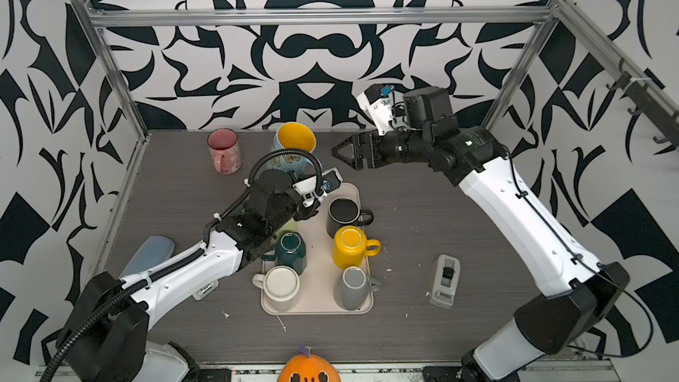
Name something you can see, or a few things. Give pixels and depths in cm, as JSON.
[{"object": "white cream mug", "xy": [280, 284], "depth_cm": 81.9}, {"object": "black mug", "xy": [343, 212], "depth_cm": 92.4}, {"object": "dark green mug", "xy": [290, 249], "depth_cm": 83.8}, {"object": "grey mug", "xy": [351, 289], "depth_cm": 79.1}, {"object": "aluminium frame rail", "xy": [96, 17], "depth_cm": 94.3}, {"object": "yellow mug", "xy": [352, 247], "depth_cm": 85.9}]
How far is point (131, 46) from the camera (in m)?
1.03
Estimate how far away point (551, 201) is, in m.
0.96
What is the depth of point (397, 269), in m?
0.92
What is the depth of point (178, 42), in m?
1.03
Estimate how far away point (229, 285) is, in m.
0.89
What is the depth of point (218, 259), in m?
0.55
